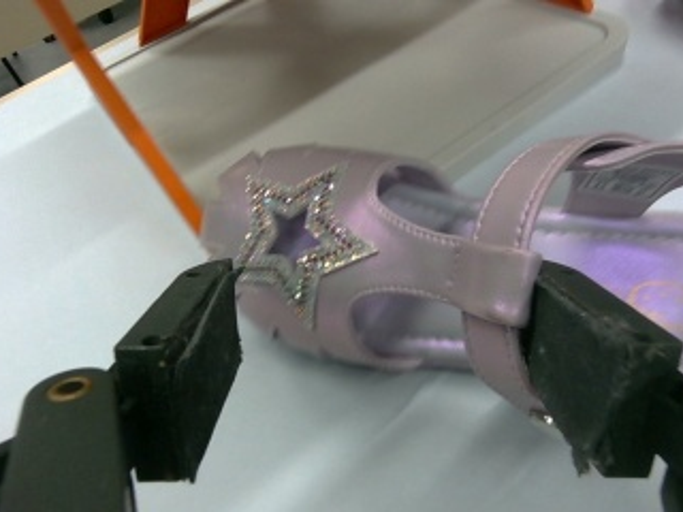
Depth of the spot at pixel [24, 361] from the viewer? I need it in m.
About 0.20 meters.
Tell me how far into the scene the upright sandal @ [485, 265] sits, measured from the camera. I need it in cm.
Close to 9 centimeters.
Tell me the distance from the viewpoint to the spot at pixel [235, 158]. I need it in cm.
It's roughly 24 centimeters from the lens.
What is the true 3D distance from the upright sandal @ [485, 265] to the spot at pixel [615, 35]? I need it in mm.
Around 220 millimeters.
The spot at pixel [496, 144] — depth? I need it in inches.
I'd say 8 inches.
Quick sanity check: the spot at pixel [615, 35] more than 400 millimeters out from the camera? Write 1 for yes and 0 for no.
0
